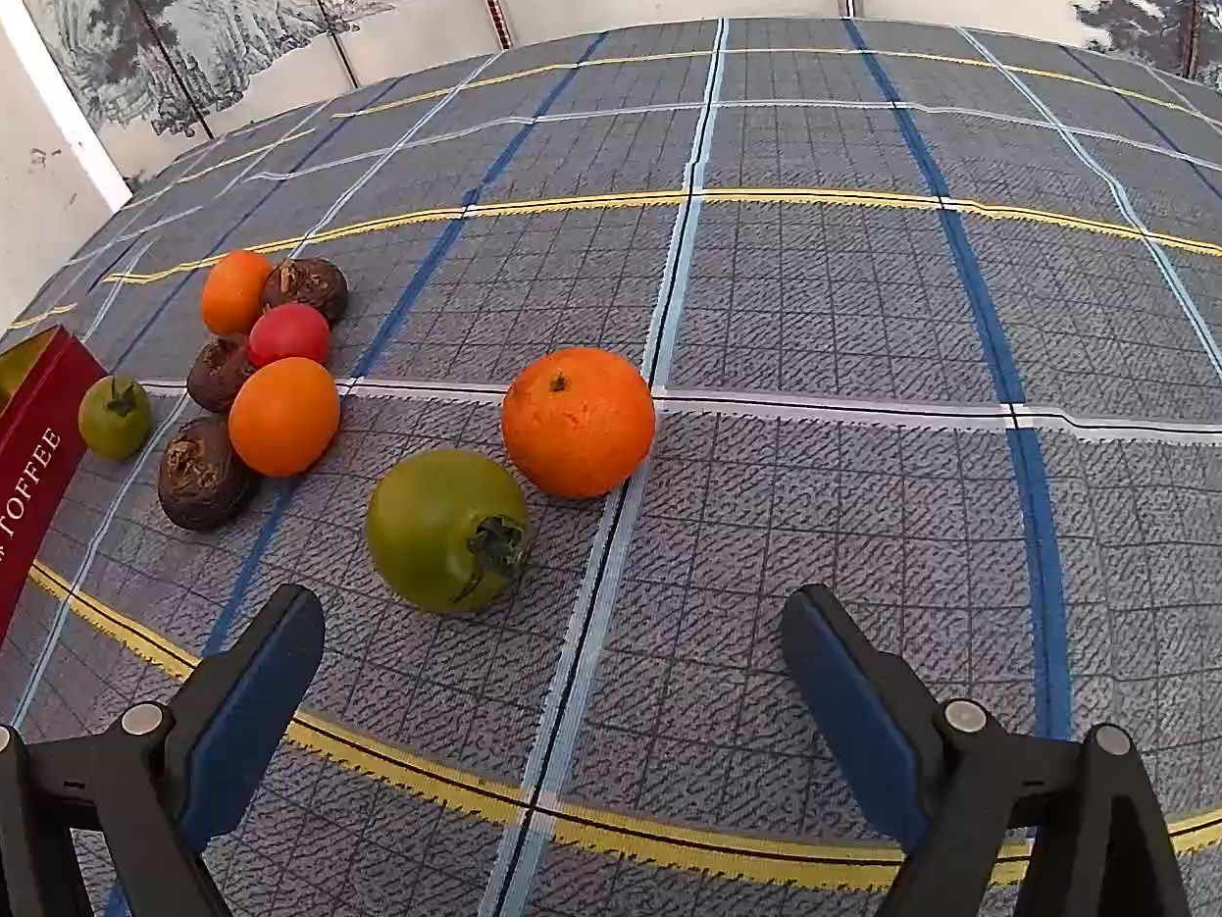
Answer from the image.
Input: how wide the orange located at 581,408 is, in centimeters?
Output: approximately 3.5 centimeters
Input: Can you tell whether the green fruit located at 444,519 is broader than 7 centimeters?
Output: no
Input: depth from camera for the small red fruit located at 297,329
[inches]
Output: approximately 7.9 inches
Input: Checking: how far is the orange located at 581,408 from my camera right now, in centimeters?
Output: approximately 13.4 centimeters
